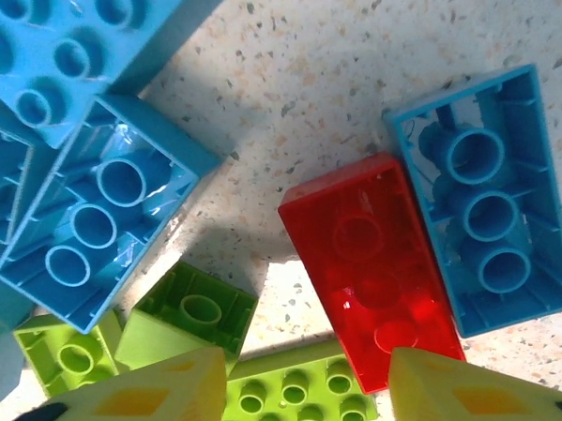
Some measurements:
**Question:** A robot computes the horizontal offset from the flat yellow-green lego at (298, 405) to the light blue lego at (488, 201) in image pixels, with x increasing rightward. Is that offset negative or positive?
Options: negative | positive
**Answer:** positive

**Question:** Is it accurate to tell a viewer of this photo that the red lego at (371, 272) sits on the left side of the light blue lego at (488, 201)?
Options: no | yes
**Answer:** yes

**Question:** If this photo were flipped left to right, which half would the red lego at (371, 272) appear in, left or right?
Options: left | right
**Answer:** left

